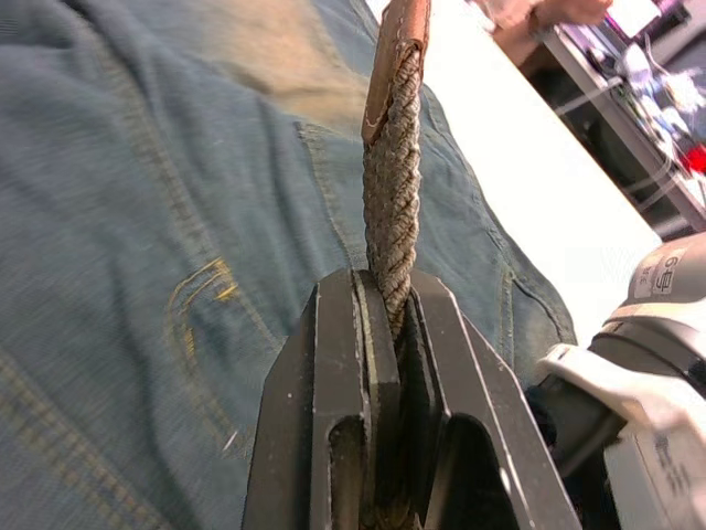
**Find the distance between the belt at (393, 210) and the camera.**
Approximately 0.076 metres.

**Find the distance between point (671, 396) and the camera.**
Approximately 0.121 metres.

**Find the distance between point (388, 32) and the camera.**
Approximately 0.085 metres.

